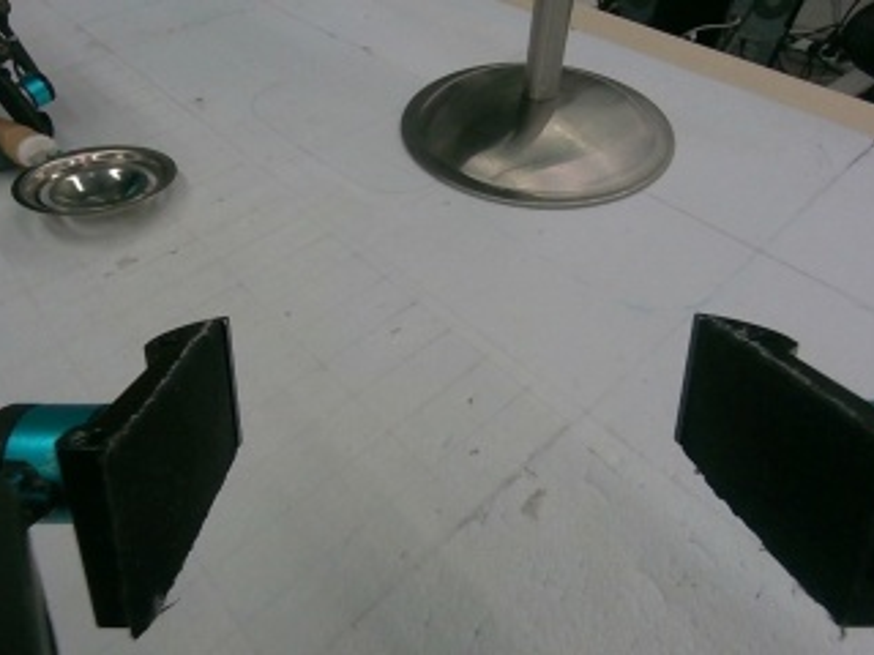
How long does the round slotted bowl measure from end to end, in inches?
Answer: 3.0 inches
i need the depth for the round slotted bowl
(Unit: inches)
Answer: 11.5 inches
